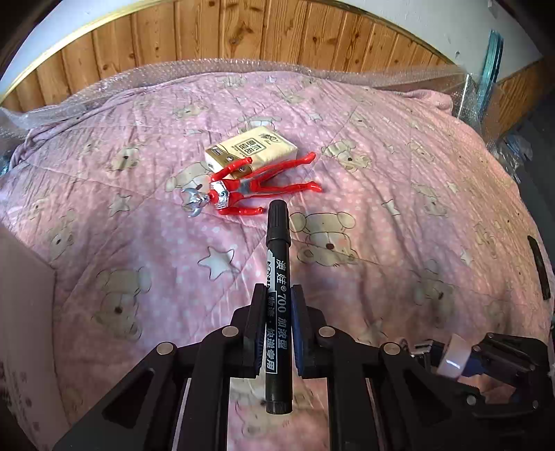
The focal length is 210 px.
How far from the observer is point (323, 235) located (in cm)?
17.4

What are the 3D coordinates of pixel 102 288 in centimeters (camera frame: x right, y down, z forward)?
(-14.2, 4.3, 12.6)

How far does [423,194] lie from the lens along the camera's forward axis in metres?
0.23

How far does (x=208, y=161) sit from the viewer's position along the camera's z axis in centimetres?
18.7

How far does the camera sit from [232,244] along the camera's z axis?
16.1cm

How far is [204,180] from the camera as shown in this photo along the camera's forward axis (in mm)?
192

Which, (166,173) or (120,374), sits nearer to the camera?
(120,374)

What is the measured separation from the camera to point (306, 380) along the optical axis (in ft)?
0.37

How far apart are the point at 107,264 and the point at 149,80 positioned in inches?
16.27

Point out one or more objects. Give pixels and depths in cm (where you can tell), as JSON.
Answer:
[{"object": "yellow packet", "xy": [257, 149], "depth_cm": 18.9}, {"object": "cardboard box", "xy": [24, 330]}, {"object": "black marker", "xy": [278, 278], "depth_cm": 11.7}, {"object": "pink quilt", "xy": [399, 194], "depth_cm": 21.6}]

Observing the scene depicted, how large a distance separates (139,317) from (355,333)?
15.5 cm

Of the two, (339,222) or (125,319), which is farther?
(339,222)

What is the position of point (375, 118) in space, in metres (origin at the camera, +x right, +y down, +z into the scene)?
(0.185, -0.219, 0.328)

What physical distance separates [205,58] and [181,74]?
63 mm

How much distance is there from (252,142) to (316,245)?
116mm

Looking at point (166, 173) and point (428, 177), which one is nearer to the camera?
point (166, 173)

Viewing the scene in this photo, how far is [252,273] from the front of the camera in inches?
5.94

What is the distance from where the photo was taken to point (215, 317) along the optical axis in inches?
5.15
